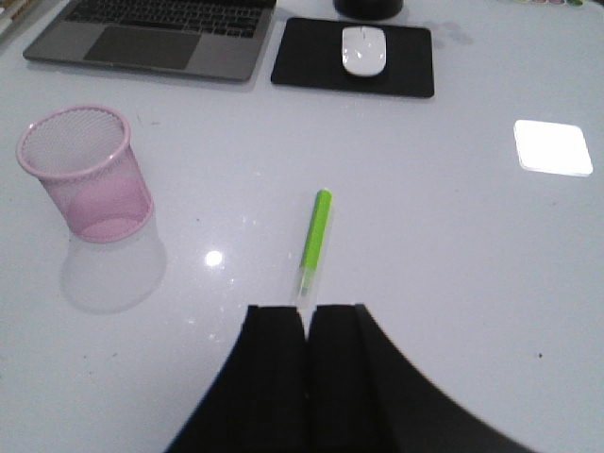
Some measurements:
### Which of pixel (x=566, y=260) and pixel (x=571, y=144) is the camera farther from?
Pixel (x=571, y=144)

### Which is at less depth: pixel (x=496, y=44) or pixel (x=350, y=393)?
Pixel (x=350, y=393)

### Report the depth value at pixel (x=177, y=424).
Around 13.7 inches

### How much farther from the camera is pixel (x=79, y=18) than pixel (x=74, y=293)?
Around 10.0 inches

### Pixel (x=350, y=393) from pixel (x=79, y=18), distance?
Around 28.8 inches

